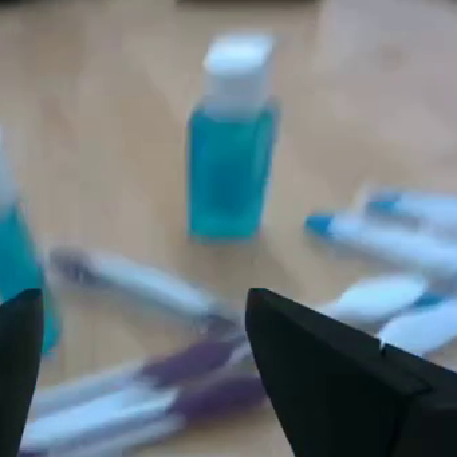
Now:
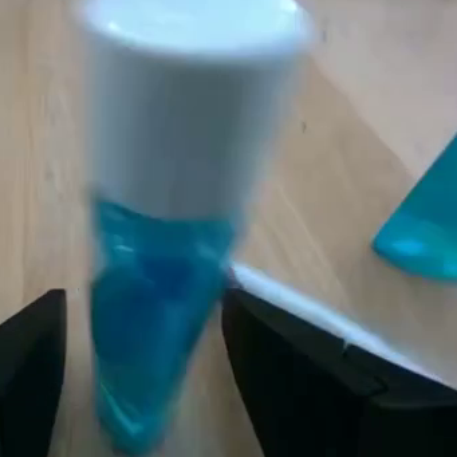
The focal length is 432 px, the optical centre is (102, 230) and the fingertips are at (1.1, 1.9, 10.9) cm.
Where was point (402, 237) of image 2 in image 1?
[201, 219]
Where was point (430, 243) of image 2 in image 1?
[215, 218]
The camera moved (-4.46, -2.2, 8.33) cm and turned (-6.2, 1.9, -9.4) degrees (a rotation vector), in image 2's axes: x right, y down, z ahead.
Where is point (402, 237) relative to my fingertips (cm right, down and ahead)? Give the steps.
Match in image 1: (201, 219)
Lens distortion: small
With the camera's turn undone = (201, 219) rotated by (6.2, -1.9, 9.4) degrees = (191, 188)
Parallax in x = 191 - 402 = -211 px
Pixels from centre = 191 - 102 = 89 px
Depth = (focal length · move right - pixels from centre · move ahead) / parallax = (432 · (-4.46) - 89 · 8.33) / (-211) = (-1926.72 - 741.37) / (-211) = -2668.09 / (-211) = 12.6 cm
Right of the camera = (x - centre x) · depth / focal length = (402 - 102) · 12.6 / 432 = 8.8 cm
Down from the camera = (y - centre y) · depth / focal length = (237 - 230) · 12.6 / 432 = 0.2 cm
From the fingertips = (right, down, depth) - fingertips = (8.8, 0.2, 12.6) - (1.1, 1.9, 10.9) = (7.7, -1.7, 1.7) cm
Between the fingers? no
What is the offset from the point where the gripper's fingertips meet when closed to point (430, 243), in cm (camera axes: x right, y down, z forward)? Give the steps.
Match in image 1: (215, 218)
Lens distortion: small
With the camera's turn undone = (215, 218) rotated by (6.2, -1.9, 9.4) degrees = (205, 189)
Parallax in x = 205 - 430 = -225 px
Pixels from centre = 205 - 102 = 103 px
Depth = (focal length · move right - pixels from centre · move ahead) / parallax = (432 · (-4.46) - 103 · 8.33) / (-225) = (-1926.72 - 857.99) / (-225) = -2784.71 / (-225) = 12.4 cm
Right of the camera ≈ 9.6 cm
Down from the camera ≈ 0.4 cm
From the fingertips = (right, down, depth) - fingertips = (9.6, 0.4, 12.4) - (1.1, 1.9, 10.9) = (8.5, -1.5, 1.5) cm
Between the fingers? no
